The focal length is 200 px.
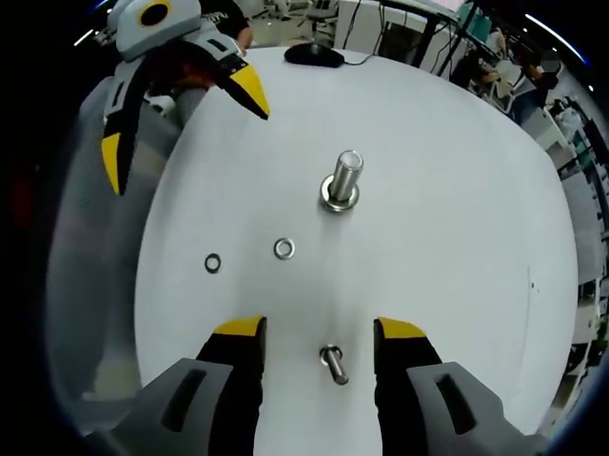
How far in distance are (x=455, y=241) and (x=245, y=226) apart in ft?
0.743

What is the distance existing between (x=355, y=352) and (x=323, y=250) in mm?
100

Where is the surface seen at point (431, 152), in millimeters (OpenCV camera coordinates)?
(160, -107, 220)

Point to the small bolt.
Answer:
(332,363)

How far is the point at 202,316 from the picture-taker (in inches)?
6.29

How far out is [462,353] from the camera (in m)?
0.151

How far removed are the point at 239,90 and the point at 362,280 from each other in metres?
0.190

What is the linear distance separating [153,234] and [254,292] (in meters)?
0.140

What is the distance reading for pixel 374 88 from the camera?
0.829 feet

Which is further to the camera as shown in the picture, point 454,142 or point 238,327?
point 454,142

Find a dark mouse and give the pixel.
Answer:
(314,53)

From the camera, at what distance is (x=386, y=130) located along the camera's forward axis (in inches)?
8.86

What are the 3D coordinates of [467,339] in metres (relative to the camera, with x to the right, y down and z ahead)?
(0.181, 0.124, 0.156)

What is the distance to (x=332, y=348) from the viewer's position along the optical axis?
0.510ft

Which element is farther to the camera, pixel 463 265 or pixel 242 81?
pixel 463 265

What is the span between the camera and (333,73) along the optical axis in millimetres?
261

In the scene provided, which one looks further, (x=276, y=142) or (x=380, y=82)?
(x=380, y=82)

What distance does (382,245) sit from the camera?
0.184 m

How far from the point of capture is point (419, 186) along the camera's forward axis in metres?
0.203
